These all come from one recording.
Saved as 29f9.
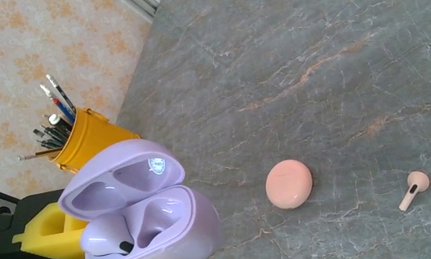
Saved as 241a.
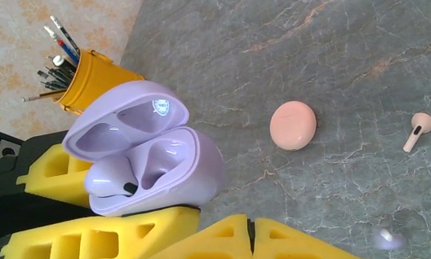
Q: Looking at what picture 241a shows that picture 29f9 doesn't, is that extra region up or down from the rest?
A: down
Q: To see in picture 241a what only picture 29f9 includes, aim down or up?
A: up
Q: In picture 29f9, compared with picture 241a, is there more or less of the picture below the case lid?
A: less
